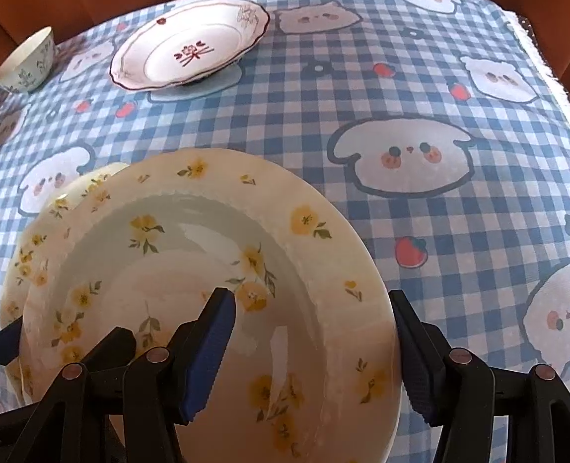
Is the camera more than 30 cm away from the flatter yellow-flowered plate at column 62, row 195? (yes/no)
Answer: No.
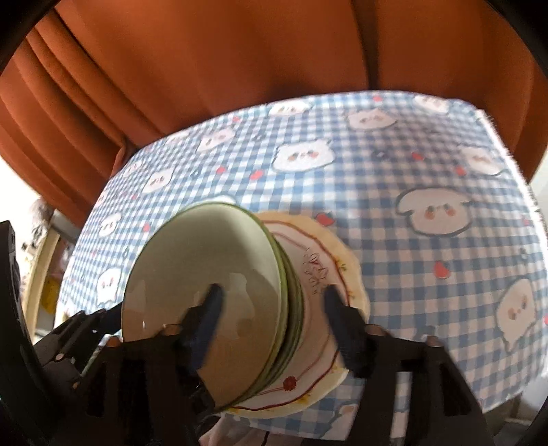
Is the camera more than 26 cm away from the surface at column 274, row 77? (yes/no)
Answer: Yes.
